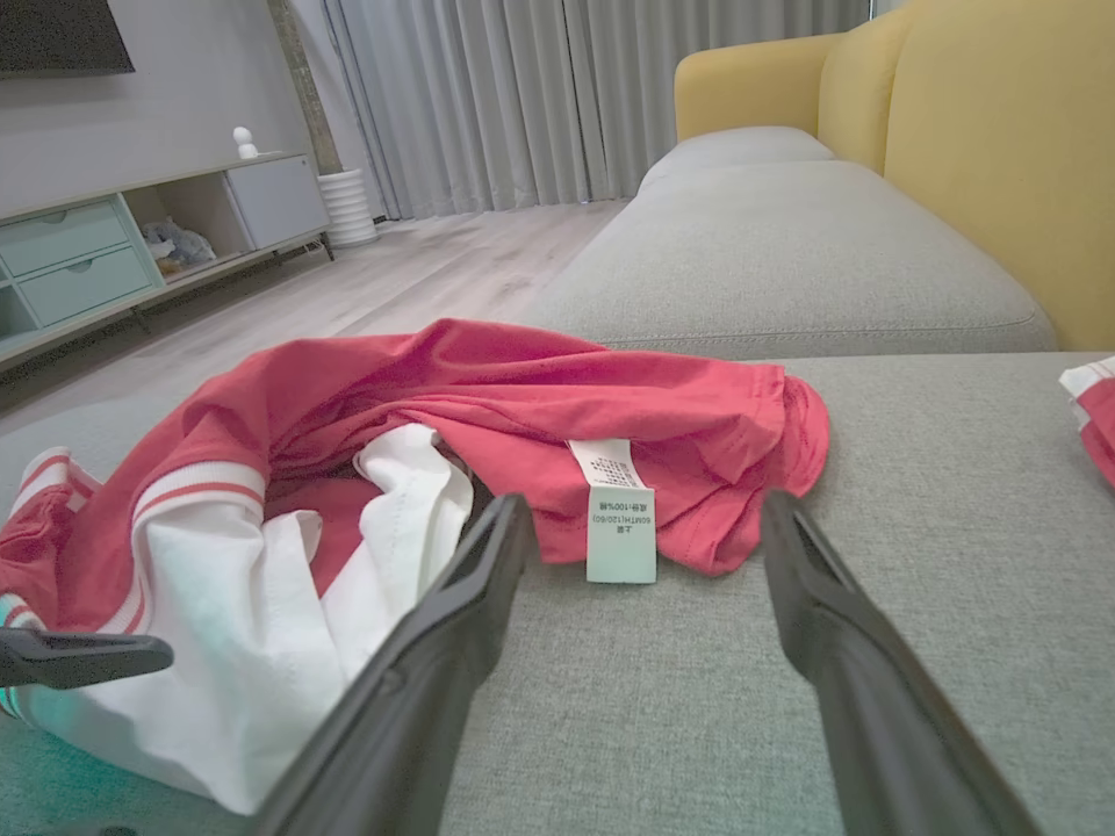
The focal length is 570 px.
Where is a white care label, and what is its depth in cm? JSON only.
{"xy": [621, 501], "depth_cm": 20.3}
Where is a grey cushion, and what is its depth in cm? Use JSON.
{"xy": [761, 259], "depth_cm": 61.9}
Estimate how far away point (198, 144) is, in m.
2.426
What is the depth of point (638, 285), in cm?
61.5
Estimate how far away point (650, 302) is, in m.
0.583
